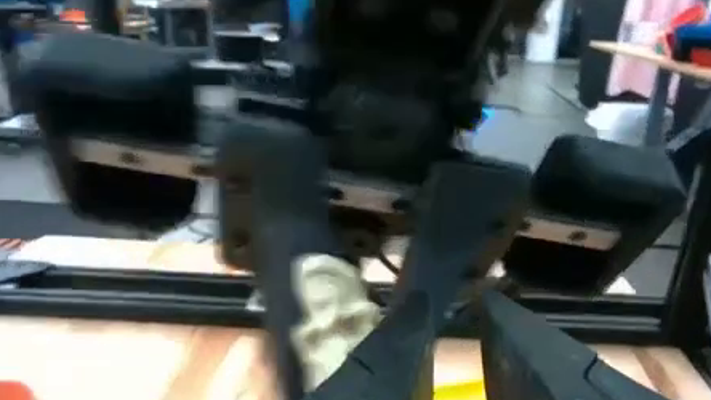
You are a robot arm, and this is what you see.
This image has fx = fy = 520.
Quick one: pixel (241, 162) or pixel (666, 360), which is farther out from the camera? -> pixel (666, 360)
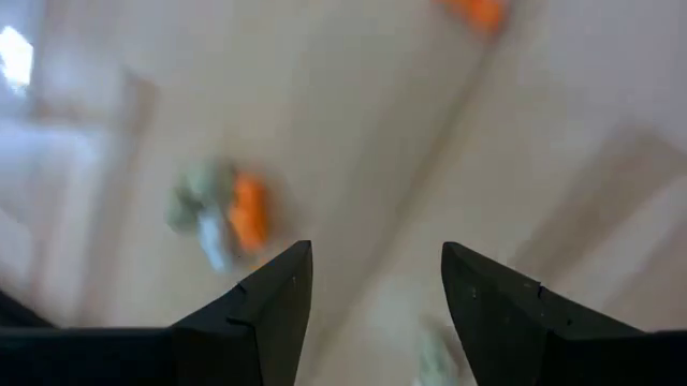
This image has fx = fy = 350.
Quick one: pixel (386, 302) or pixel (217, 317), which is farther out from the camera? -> pixel (386, 302)
